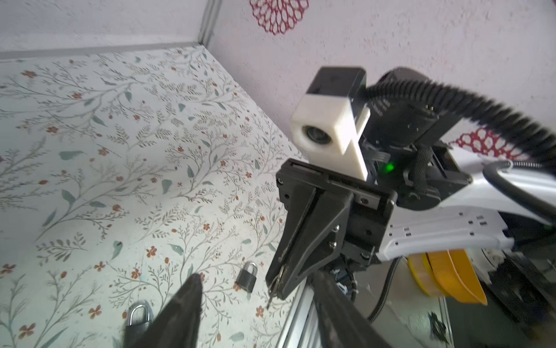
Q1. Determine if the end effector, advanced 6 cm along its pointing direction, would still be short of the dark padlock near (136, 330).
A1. yes

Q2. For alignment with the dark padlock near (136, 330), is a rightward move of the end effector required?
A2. no

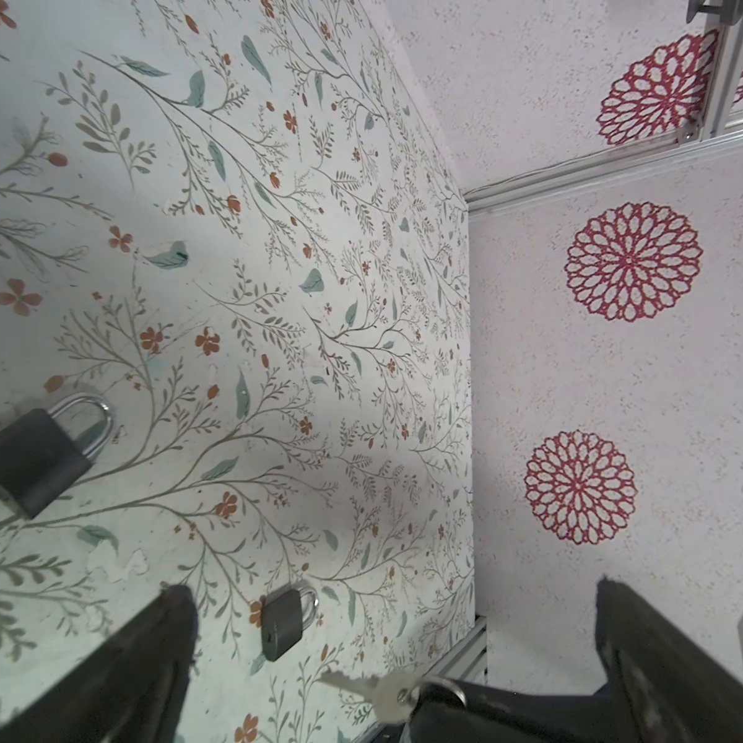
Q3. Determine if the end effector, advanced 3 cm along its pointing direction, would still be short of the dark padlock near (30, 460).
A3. yes

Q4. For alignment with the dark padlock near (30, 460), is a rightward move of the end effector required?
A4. no

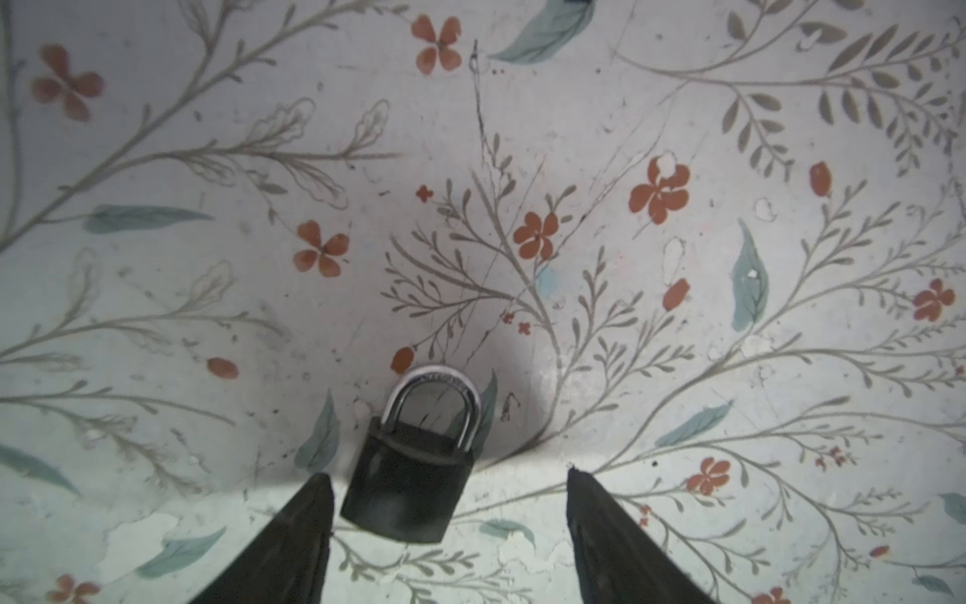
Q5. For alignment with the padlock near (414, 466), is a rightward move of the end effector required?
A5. no

